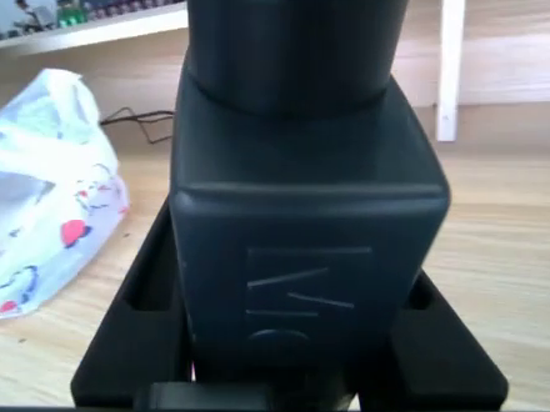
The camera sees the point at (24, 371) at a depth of 287 millimetres.
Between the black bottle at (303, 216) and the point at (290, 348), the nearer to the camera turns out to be the black bottle at (303, 216).
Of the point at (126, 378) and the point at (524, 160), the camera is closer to the point at (126, 378).
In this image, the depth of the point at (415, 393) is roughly 68 millimetres.
